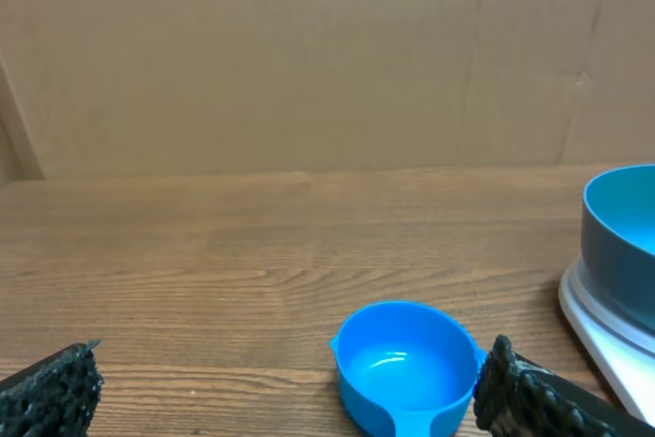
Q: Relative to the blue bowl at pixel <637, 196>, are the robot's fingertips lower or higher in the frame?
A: Lower
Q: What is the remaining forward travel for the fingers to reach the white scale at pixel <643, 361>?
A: 4.8 inches
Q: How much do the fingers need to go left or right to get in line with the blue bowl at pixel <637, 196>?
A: Right 10.8 inches
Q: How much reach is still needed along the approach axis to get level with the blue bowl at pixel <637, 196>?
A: 9.0 inches
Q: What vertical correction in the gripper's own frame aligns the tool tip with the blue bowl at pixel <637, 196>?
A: Down 1.9 inches
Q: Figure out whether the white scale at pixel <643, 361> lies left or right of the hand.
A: Right
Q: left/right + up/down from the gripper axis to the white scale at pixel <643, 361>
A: Right 8.8 inches, then down 4.7 inches
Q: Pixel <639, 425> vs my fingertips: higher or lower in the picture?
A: Lower
